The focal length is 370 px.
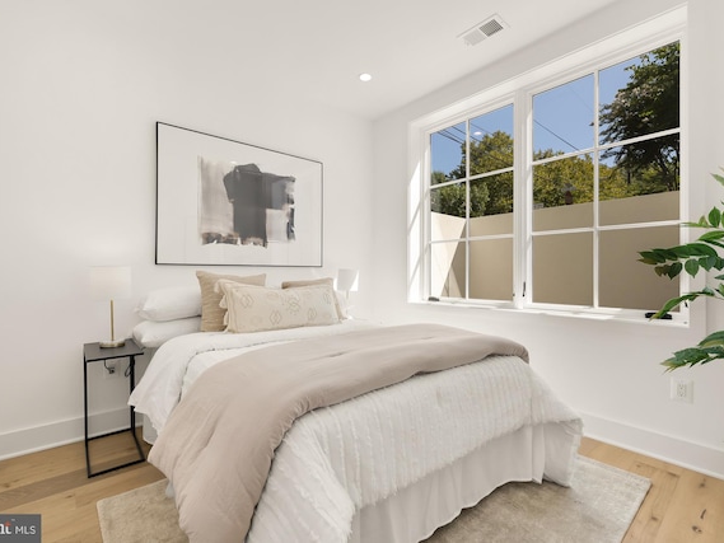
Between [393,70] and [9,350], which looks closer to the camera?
[9,350]

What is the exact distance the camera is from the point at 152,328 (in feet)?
7.50

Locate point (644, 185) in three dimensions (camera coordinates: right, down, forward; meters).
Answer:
(1.83, -0.56, 2.43)

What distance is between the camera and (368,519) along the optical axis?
1.28 meters

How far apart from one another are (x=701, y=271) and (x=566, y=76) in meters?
1.64

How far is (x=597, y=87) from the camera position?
263 cm

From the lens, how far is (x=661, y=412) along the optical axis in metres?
2.18

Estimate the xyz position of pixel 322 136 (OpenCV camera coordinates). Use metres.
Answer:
(-0.38, -1.31, 3.62)

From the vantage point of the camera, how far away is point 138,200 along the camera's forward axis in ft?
8.45

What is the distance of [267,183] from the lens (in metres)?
3.18

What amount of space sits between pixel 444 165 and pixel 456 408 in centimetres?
269

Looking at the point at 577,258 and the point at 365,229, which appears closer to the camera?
the point at 577,258

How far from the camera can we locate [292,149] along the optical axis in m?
3.39

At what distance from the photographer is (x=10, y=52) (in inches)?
84.8

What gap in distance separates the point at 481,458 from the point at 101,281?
7.28 ft

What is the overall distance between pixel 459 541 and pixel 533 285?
78.5 inches

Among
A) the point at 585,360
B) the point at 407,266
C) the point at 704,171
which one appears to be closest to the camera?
the point at 704,171

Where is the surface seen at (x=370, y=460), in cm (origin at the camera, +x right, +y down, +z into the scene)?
(3, 62, 122)

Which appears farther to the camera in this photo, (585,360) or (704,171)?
(585,360)

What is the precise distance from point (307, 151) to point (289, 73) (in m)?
0.68

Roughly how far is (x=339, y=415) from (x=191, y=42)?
2.71 m

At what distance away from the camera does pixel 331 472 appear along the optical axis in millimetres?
1094

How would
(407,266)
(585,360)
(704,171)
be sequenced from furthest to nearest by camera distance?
(407,266) > (585,360) > (704,171)
